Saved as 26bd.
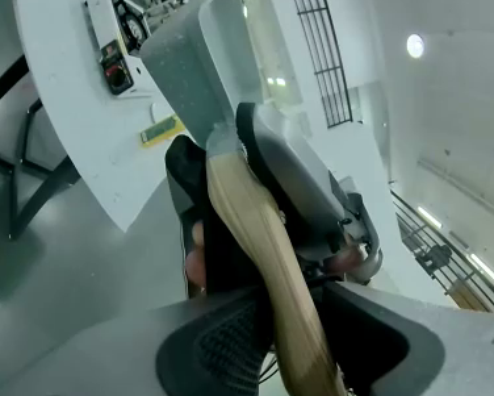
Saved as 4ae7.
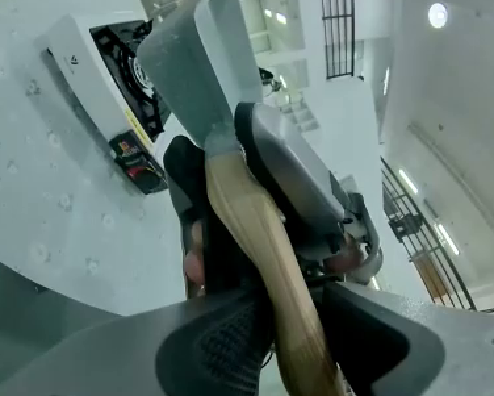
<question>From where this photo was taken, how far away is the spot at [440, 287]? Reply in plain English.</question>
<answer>The distance from the camera to the spot at [440, 287] is 2.46 m.</answer>
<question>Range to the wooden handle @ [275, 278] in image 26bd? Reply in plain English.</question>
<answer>Looking through the camera, the wooden handle @ [275, 278] in image 26bd is about 0.09 m away.</answer>
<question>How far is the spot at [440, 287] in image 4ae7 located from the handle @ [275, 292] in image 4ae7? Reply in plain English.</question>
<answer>A straight line from the spot at [440, 287] in image 4ae7 to the handle @ [275, 292] in image 4ae7 would be 4.55 m long.</answer>
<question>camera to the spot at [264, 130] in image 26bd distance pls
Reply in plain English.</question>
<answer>The range from the camera to the spot at [264, 130] in image 26bd is 0.09 m.</answer>
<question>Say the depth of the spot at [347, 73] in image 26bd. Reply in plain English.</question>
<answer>The scene depth at the spot at [347, 73] in image 26bd is 3.93 m.</answer>
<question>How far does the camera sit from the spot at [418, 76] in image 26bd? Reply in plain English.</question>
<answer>In camera coordinates, the spot at [418, 76] in image 26bd has a depth of 2.93 m.</answer>
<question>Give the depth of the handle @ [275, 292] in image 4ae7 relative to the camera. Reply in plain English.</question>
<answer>The distance from the camera to the handle @ [275, 292] in image 4ae7 is 0.09 m.</answer>
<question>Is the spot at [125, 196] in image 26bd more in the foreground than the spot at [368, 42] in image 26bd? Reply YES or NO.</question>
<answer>YES</answer>
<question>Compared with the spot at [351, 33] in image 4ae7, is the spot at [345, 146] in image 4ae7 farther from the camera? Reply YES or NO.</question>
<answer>NO</answer>
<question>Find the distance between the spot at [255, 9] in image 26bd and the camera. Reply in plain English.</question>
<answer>The image puts the spot at [255, 9] in image 26bd at a depth of 3.44 m.</answer>
